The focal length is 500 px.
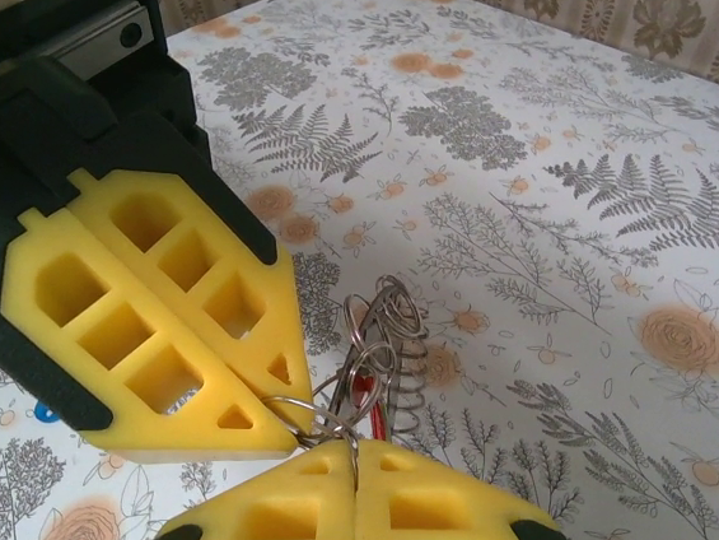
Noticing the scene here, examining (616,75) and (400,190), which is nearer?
(400,190)

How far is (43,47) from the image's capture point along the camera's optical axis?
10.2cm

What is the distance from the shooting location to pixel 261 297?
0.325ft

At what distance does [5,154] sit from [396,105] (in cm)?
41.6

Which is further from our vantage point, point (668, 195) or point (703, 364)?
point (668, 195)

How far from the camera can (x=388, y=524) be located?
63 mm

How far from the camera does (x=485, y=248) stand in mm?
344

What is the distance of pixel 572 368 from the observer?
0.28 meters

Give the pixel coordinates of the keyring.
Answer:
[370, 359]

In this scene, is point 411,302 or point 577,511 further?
point 411,302

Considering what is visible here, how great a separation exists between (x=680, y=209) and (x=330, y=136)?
279 mm

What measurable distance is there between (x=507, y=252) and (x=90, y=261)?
0.962 ft

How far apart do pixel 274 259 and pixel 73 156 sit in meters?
0.04

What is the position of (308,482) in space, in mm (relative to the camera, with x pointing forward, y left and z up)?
(73, 8, -32)

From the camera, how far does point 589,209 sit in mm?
360

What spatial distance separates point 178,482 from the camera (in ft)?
0.84

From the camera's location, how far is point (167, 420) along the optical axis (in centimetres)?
8.7

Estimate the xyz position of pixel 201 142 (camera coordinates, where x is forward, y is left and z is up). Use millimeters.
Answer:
(146, 47, 38)
